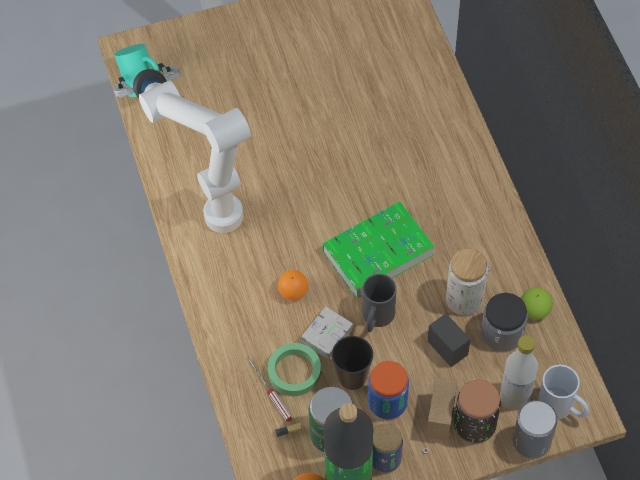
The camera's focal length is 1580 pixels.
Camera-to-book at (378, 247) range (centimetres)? 320
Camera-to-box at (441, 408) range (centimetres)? 297
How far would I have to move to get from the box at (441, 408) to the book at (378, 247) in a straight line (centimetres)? 39
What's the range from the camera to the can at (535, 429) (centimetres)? 291
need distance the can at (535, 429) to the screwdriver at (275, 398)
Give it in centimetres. 51
